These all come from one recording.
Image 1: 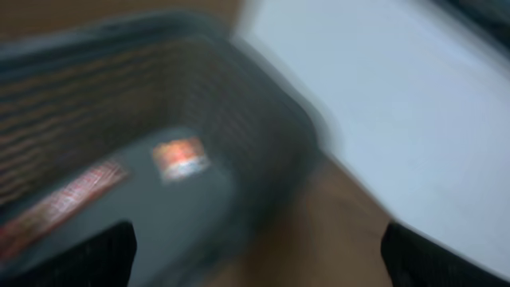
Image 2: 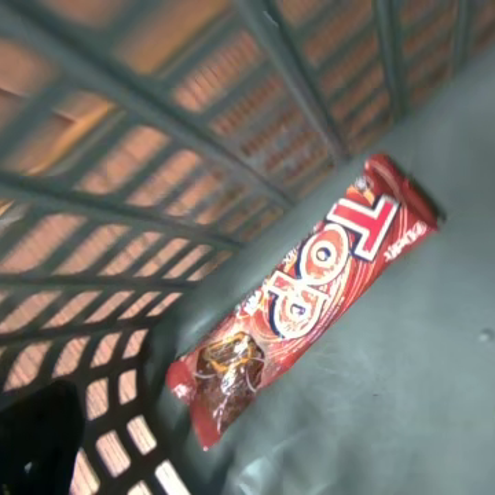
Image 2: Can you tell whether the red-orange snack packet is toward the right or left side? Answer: right
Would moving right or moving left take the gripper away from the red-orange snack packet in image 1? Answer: right
